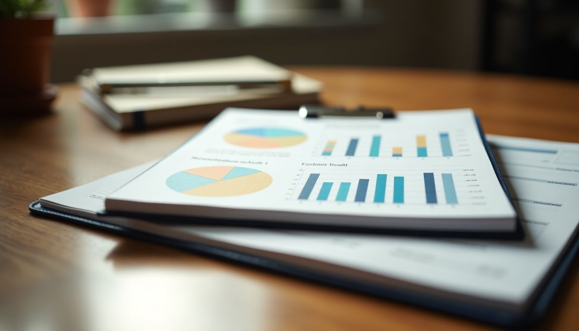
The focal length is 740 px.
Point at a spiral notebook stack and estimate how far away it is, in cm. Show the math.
Pixel: (190, 90)
Edges: (82, 97), (320, 83)
Size in the image = √((320 − 82)² + (97 − 83)²) = 238 px
Physical size ≈ 22.3 cm
Depth = focal length × physical size ÷ size in the image = 740 × 22.3 ÷ 238 = 69.3 cm
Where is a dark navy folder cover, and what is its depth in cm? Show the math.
Pixel: (348, 284)
Edges: (28, 207), (555, 288)
Size in the image = √((555 − 28)² + (288 − 207)²) = 533 px
Physical size ≈ 24.2 cm
Depth = focal length × physical size ÷ size in the image = 740 × 24.2 ÷ 533 = 33.6 cm
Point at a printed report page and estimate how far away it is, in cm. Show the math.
Pixel: (329, 170)
Edges: (109, 196), (494, 173)
Size in the image = √((494 − 109)² + (196 − 173)²) = 386 px
Physical size ≈ 21.9 cm
Depth = focal length × physical size ÷ size in the image = 740 × 21.9 ÷ 386 = 42.0 cm
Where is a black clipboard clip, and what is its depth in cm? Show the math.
Pixel: (345, 112)
Edges: (299, 111), (395, 114)
Size in the image = √((395 − 299)² + (114 − 111)²) = 96 px
Physical size ≈ 7.4 cm
Depth = focal length × physical size ÷ size in the image = 740 × 7.4 ÷ 96 = 57.0 cm
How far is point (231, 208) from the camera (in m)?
0.374
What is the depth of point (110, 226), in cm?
39.2
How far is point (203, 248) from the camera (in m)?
0.368
